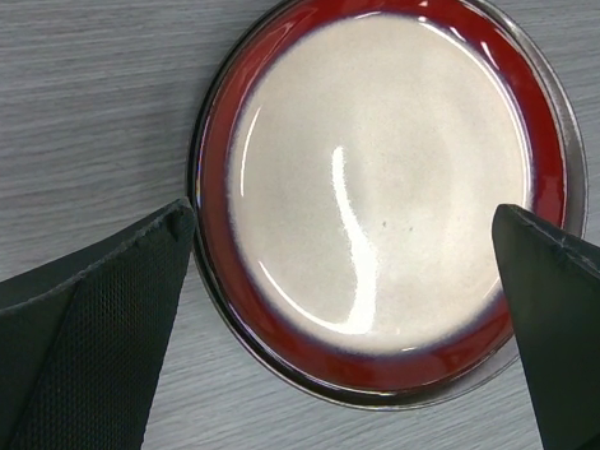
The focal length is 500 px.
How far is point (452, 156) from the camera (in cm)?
26.6
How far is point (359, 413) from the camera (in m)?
0.270
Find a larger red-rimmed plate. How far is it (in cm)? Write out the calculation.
Location: (385, 108)
Edge pixels: (280, 373), (482, 1)
Span in pixels = √((482 - 280)² + (373 - 1)²) = 423 px
Real span ≈ 20.9 cm
Depth = focal length · real span / span in pixels = 500 · 20.9 / 423 = 24.7 cm
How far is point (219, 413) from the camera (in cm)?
24.6
